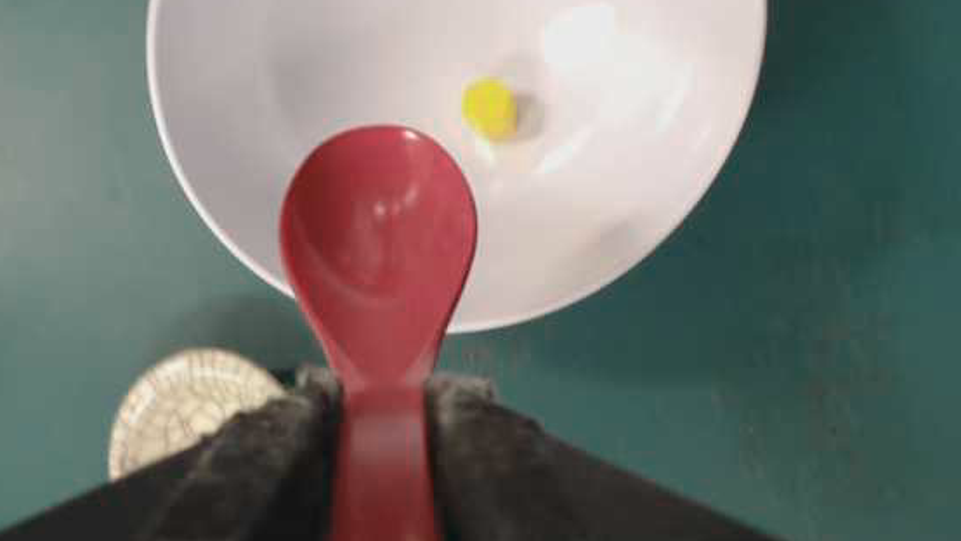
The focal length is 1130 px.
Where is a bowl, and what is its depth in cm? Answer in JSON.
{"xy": [295, 35], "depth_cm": 31.7}
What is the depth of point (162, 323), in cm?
35.6
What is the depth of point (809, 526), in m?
0.310
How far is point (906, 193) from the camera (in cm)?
30.8
